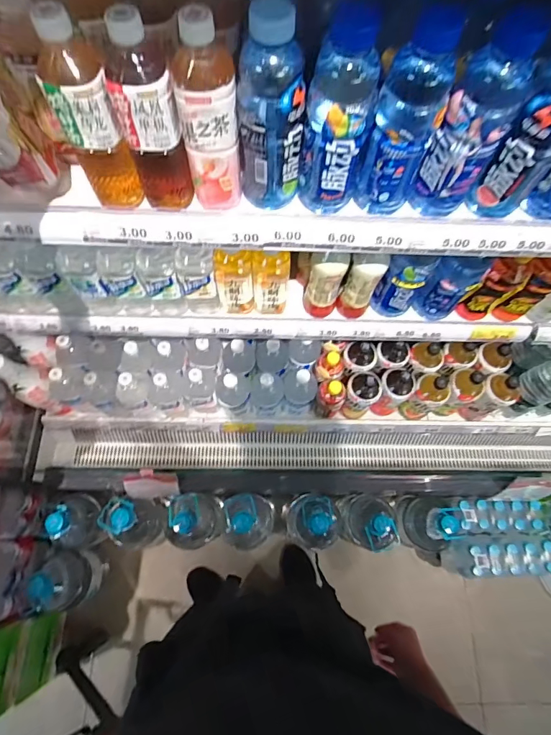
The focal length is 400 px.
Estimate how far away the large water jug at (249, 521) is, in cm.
128.5
